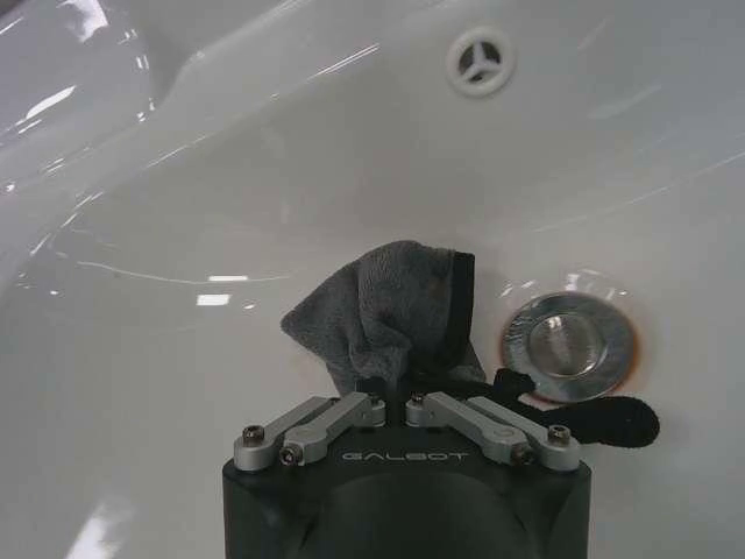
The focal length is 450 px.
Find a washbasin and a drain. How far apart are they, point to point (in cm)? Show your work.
Washbasin: pixel (221, 151), depth ≈ 23.5 cm
Drain: pixel (570, 340), depth ≈ 22.6 cm
Gap across the image ≈ 20.3 cm
Depth gap = 23.5 − 22.6 = 0.9 cm
Distance = √(gap across the image² + depth gap²) = √(20.3² + 0.9²) = 20.3 cm
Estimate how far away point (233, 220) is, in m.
0.26
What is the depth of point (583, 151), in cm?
21.6
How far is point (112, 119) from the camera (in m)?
0.26
